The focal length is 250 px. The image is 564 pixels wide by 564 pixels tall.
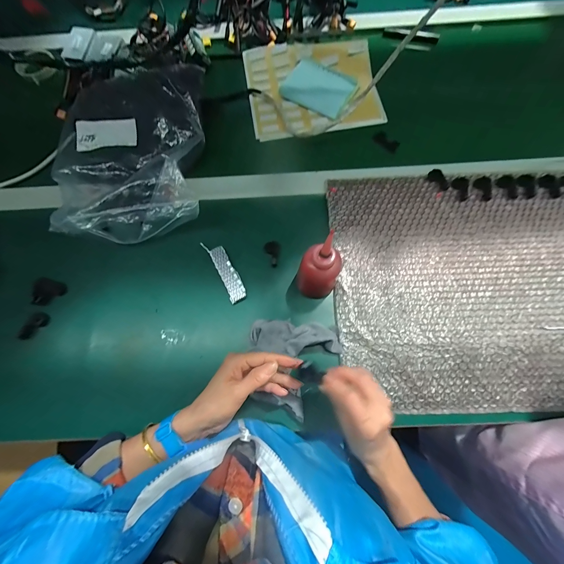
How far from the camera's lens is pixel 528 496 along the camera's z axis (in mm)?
300

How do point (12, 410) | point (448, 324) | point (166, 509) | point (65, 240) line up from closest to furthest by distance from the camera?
1. point (166, 509)
2. point (448, 324)
3. point (65, 240)
4. point (12, 410)

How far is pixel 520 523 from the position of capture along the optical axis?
0.318 metres

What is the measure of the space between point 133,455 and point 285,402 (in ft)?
0.616

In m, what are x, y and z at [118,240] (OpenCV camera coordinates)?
(-0.290, -0.074, 0.443)

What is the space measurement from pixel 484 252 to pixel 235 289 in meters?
0.425

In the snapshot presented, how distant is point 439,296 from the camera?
1.328ft

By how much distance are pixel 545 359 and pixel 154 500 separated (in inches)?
20.57

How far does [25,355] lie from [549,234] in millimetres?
976

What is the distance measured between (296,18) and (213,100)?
310mm

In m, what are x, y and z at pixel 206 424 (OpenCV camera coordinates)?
(-0.082, 0.153, 0.269)

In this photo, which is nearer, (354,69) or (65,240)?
(65,240)

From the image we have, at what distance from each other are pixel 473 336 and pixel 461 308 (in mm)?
45

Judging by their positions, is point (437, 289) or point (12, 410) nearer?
point (437, 289)

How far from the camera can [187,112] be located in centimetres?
48.0

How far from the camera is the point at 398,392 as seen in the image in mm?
366

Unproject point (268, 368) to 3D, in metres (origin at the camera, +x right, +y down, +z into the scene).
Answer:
(-0.016, 0.099, 0.284)

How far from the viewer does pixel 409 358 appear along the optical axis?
0.377 meters

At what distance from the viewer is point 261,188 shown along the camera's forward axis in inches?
19.28

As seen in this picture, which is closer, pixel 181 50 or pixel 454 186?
pixel 454 186

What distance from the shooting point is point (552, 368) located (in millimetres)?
368

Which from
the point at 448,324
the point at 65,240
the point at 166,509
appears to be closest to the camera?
the point at 166,509

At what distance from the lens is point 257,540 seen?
0.611 ft
